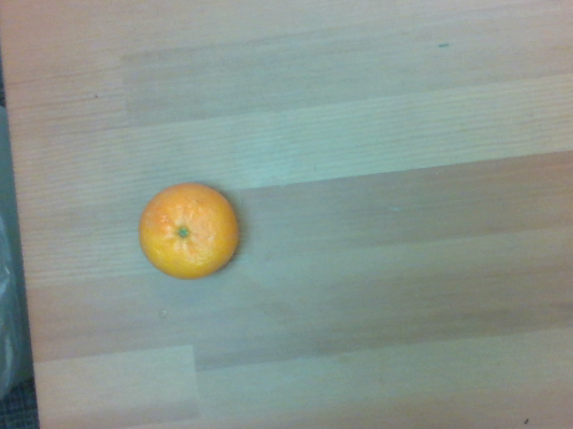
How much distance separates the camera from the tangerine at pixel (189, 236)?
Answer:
40.5 cm
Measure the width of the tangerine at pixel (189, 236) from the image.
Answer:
5.3 cm
